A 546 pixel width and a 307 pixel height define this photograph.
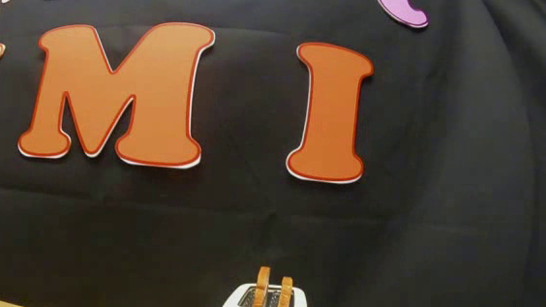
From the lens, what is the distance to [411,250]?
2.032 feet

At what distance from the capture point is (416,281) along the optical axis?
0.606m

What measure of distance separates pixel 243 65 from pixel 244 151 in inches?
7.69

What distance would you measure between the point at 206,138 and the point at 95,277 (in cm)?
39.4

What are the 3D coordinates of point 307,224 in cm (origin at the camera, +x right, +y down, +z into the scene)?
(7.2, 15.7, 60.5)

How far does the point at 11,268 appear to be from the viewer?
45.1cm

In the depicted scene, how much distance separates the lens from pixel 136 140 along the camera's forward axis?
53.5cm

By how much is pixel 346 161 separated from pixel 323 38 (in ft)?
1.012

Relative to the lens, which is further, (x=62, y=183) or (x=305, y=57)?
(x=305, y=57)

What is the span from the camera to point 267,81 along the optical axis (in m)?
0.603

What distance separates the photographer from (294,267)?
0.598 meters

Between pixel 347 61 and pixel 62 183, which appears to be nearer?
pixel 62 183

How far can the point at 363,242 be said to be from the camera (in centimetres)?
63.2

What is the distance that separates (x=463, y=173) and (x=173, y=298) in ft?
2.421

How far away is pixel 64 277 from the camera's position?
19.19 inches

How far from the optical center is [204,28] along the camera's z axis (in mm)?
585

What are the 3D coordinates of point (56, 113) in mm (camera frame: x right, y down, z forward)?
(-415, -107, 500)

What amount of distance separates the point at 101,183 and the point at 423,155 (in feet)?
2.286

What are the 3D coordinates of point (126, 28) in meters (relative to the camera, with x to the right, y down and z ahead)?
(-0.288, -0.313, 0.557)

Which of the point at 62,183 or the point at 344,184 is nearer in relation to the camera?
the point at 62,183

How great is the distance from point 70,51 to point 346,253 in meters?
0.759
